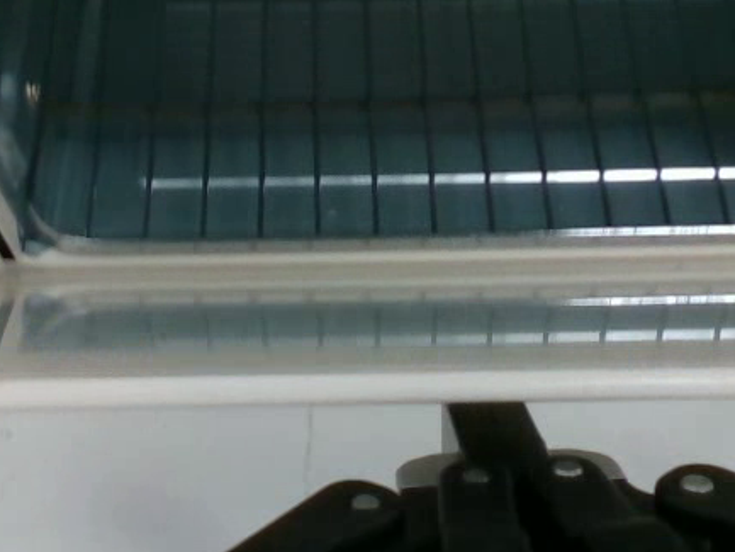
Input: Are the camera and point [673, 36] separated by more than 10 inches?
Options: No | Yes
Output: Yes
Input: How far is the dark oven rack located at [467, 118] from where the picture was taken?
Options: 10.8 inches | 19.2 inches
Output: 19.2 inches
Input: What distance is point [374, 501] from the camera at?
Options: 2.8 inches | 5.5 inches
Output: 5.5 inches
